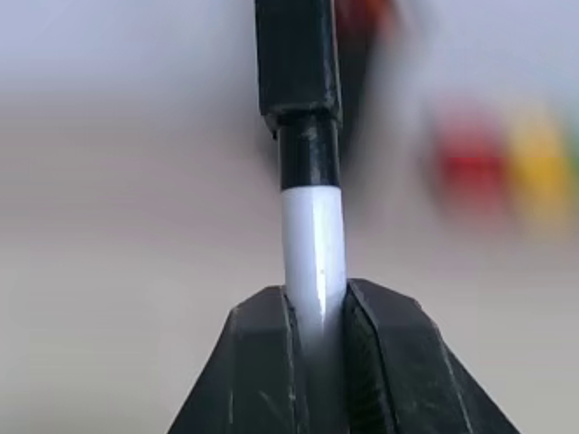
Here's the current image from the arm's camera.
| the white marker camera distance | 0.097 metres |
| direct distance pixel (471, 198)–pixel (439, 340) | 0.405 metres |
